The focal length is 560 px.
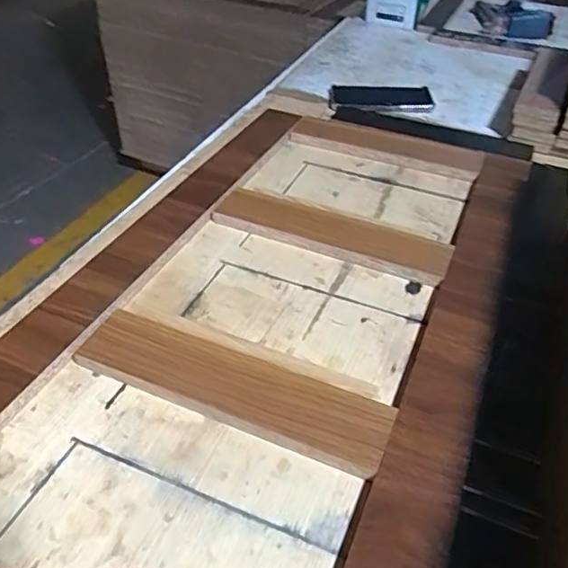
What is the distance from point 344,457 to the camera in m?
0.423

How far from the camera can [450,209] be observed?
0.702 m

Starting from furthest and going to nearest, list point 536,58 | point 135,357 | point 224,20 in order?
point 224,20 > point 536,58 > point 135,357

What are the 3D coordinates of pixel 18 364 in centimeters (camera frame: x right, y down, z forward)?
(-22.0, 6.6, 48.0)

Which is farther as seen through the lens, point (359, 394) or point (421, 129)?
point (421, 129)

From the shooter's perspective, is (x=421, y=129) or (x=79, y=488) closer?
(x=79, y=488)

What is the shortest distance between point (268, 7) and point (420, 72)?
71.6 cm

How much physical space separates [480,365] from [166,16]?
164.4 cm

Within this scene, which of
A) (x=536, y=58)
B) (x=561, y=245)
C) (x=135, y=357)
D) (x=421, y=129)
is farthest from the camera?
(x=536, y=58)

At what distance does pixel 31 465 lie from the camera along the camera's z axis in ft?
1.421

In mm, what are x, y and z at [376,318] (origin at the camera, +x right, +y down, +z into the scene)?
(91, 34, 553)

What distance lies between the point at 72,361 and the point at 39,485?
0.110 m

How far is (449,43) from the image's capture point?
1163mm

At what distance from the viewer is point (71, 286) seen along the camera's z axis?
0.553 meters

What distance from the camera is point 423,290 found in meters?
0.582

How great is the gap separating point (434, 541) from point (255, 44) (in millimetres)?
1559

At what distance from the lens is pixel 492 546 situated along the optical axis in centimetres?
37.2

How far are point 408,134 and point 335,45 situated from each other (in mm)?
410

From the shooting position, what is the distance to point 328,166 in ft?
2.555

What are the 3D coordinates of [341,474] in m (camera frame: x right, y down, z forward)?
(0.043, 0.142, 0.427)

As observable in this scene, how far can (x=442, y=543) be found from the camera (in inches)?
14.83

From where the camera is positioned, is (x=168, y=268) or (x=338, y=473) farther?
(x=168, y=268)

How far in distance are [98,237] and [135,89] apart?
4.890 feet
